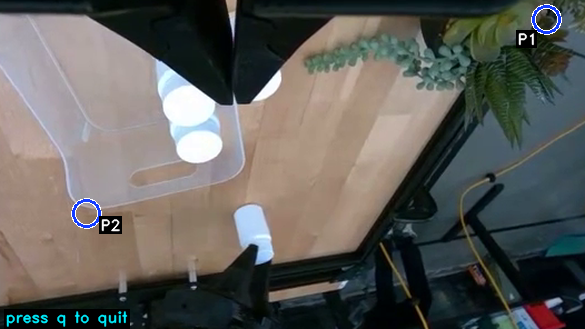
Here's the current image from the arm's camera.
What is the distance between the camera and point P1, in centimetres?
27.8 cm

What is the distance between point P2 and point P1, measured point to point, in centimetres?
48.3 cm

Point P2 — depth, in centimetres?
40.8 cm

